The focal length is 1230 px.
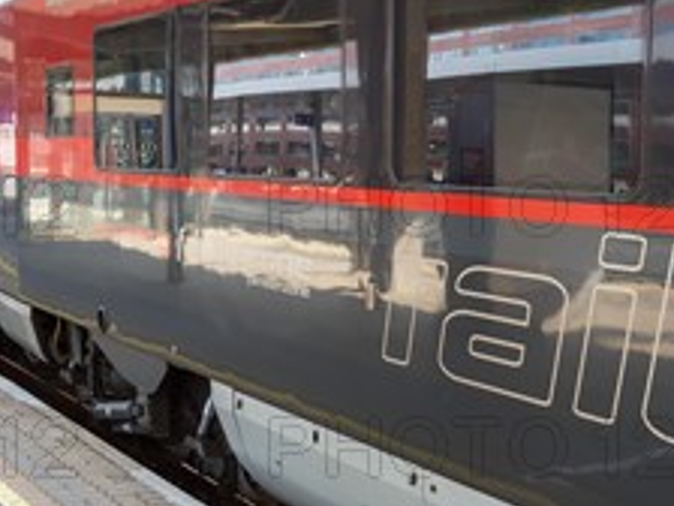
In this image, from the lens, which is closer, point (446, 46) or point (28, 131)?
point (446, 46)

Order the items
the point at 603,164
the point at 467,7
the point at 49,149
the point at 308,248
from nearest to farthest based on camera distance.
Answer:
the point at 603,164 < the point at 467,7 < the point at 308,248 < the point at 49,149

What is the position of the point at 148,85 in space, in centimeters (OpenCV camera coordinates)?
(-88, -80, 626)

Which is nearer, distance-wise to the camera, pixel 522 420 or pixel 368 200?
pixel 522 420

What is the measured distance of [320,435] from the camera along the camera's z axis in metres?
4.85

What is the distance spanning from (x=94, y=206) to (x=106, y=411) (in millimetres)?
1270

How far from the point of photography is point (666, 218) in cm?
295

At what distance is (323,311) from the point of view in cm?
467

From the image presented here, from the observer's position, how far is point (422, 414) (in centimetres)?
402

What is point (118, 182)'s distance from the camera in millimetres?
6804

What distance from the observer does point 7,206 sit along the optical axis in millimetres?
9048

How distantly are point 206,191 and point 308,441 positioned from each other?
1342 mm

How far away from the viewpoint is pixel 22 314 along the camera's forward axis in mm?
9207

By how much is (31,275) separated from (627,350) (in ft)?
19.9

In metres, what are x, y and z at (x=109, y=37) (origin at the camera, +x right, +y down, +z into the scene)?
(-1.16, -1.12, 6.82)

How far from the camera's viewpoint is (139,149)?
646 centimetres

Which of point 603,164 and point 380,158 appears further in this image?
point 380,158

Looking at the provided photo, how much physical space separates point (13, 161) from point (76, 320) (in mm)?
1709

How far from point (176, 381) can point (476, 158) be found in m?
3.51

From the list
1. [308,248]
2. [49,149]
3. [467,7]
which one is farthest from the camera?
[49,149]

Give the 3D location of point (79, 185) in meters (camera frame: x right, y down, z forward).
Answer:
(-1.44, -0.38, 7.50)

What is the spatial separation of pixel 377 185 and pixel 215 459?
8.64ft

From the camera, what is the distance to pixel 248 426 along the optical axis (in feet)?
18.3
